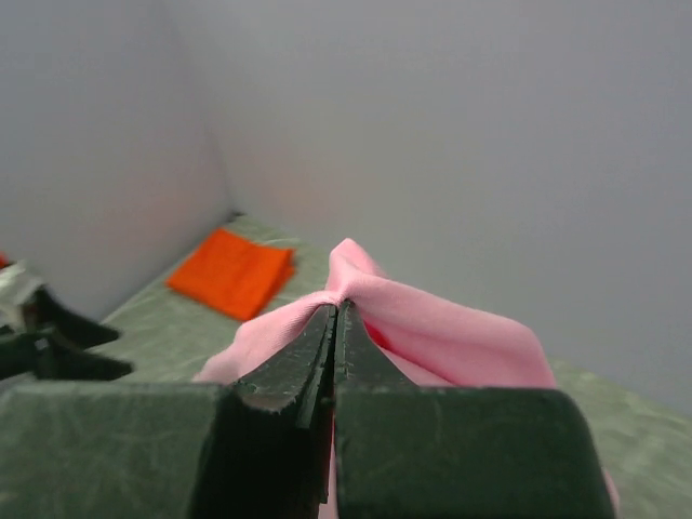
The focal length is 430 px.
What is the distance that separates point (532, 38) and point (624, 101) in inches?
4.86

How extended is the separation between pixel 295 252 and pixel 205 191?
28.4cm

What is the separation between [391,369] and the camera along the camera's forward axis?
3.43 inches

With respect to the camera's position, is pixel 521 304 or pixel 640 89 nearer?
pixel 640 89

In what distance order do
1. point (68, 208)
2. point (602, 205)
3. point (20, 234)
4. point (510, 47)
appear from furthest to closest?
point (68, 208) > point (20, 234) > point (602, 205) > point (510, 47)

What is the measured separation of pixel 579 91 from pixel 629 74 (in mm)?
52

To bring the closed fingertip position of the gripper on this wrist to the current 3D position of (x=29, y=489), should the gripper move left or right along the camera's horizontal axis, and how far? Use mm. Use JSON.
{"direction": "left", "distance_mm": 18}

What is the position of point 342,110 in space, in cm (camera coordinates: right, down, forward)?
(-2.1, -24.8, 72.0)

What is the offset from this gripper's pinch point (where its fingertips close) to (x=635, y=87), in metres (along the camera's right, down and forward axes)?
(0.306, -0.201, 0.301)

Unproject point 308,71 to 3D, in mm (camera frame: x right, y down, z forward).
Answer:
(-77, -311, 711)

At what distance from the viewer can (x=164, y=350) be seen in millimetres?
844

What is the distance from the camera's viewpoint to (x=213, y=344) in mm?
845

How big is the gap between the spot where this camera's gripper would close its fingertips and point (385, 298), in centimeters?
1.8

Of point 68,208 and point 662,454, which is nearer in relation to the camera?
point 662,454

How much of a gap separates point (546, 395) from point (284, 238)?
1039mm

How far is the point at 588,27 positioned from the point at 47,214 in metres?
0.902

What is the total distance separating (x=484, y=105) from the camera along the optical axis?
0.563m

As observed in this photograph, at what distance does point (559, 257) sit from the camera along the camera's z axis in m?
0.638

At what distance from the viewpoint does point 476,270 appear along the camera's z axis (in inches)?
29.83

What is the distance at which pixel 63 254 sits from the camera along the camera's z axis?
0.833 metres

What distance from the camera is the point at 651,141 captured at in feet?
1.543

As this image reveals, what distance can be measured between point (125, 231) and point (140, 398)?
3.340 ft

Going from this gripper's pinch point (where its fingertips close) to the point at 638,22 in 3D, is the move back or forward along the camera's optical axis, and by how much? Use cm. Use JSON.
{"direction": "forward", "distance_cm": 26.8}

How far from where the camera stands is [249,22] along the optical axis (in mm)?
724

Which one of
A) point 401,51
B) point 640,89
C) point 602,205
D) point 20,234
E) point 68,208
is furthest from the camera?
point 68,208

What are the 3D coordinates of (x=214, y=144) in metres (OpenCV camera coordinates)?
(-0.339, -0.274, 1.028)

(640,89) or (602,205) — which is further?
(602,205)
